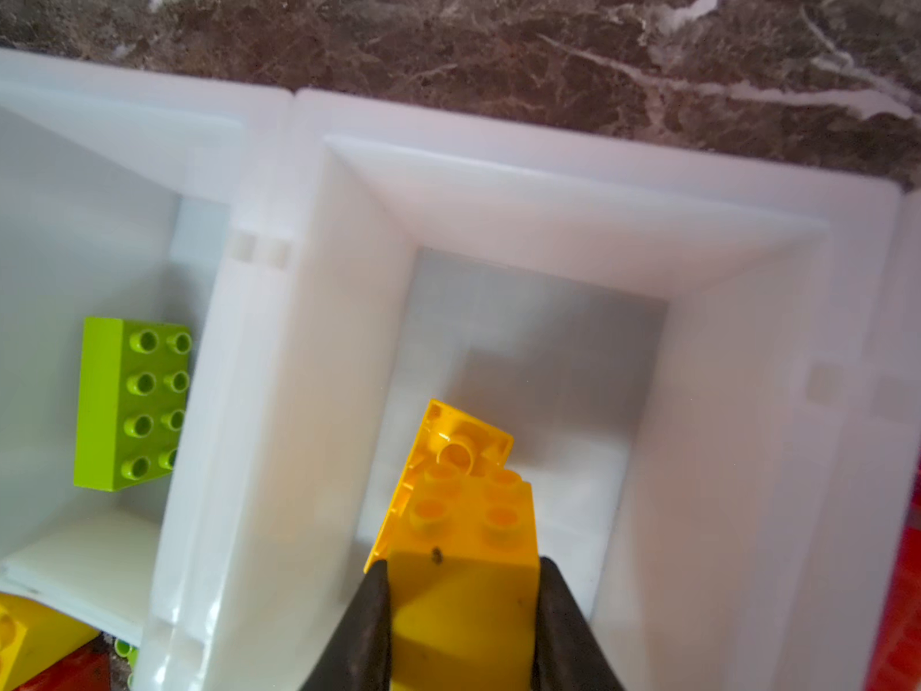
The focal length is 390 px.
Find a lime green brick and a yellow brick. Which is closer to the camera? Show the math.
Lime green brick: at (133, 353), depth ≈ 15.4 cm
Yellow brick: at (463, 555), depth ≈ 7.8 cm
Compare the depths: 7.8 < 15.4
Closer: yellow brick
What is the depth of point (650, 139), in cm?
14.7
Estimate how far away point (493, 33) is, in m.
0.158
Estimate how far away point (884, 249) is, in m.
0.067
